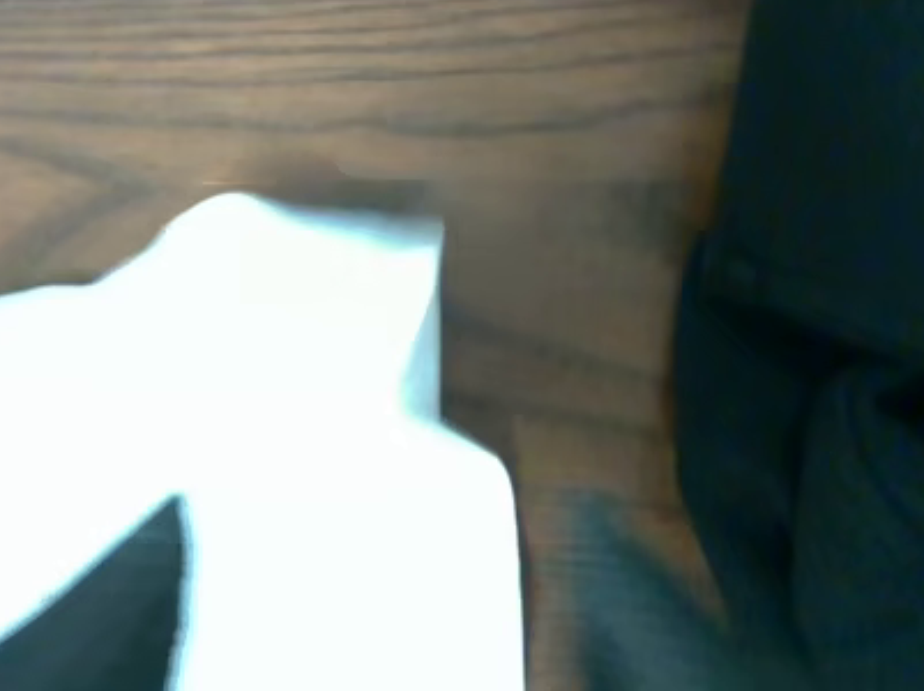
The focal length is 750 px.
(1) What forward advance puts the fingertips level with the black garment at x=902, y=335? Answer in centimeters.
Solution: 5.4
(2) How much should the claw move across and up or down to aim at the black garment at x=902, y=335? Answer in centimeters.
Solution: right 10.1, then up 0.1
